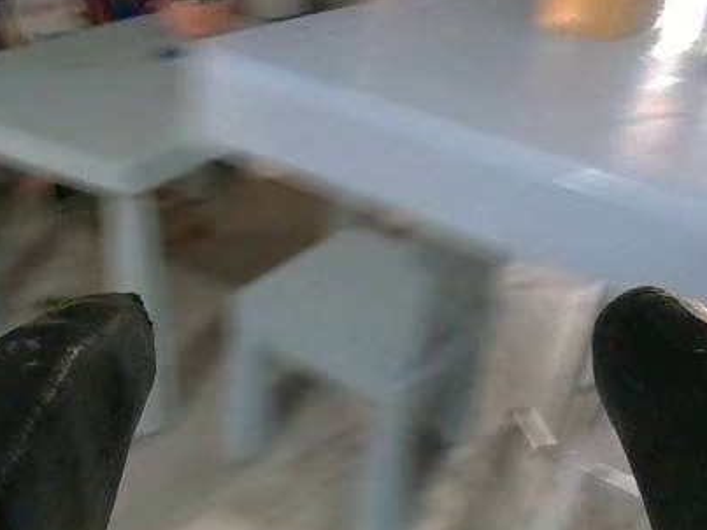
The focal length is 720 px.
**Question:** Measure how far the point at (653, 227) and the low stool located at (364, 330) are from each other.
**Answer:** roughly 66.9 centimetres

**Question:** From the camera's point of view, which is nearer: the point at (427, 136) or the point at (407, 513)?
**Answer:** the point at (427, 136)

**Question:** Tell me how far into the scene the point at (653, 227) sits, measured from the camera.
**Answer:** roughly 25.0 centimetres

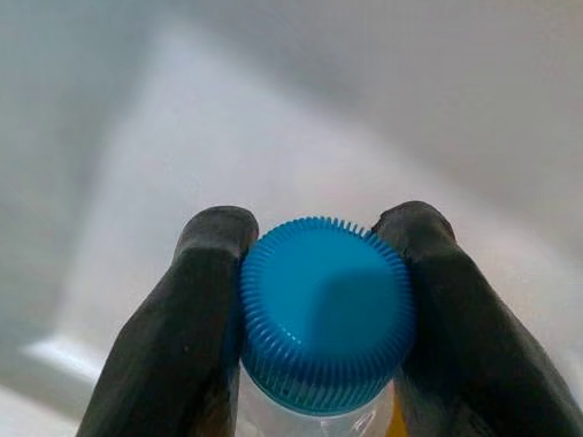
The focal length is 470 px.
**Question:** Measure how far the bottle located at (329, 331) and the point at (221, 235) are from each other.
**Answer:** roughly 2.5 centimetres

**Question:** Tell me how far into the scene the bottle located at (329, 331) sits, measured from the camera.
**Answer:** roughly 7.0 centimetres

